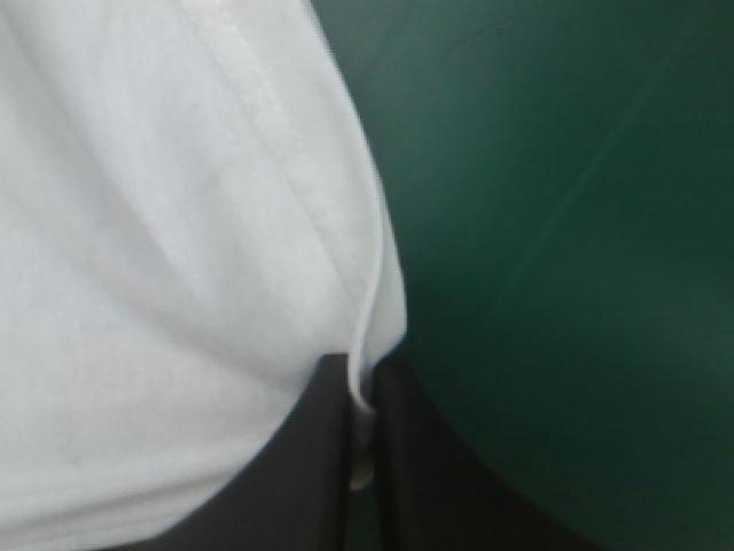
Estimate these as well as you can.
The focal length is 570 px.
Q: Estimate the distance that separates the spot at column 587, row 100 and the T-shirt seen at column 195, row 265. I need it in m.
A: Somewhere around 0.089 m.
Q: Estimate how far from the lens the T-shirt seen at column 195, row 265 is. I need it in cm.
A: 12.3 cm from the camera.
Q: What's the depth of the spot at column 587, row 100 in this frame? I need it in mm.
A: Close to 116 mm.
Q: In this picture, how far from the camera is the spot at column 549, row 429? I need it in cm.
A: Approximately 13.2 cm.
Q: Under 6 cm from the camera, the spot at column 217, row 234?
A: no
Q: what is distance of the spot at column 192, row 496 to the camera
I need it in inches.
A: Somewhere near 5.1 in.
